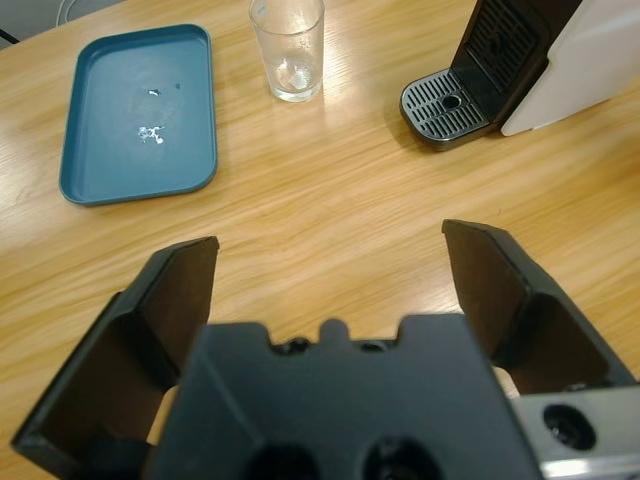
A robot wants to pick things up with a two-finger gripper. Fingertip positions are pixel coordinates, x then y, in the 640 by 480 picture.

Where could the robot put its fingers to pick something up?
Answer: [[63, 123], [86, 118]]

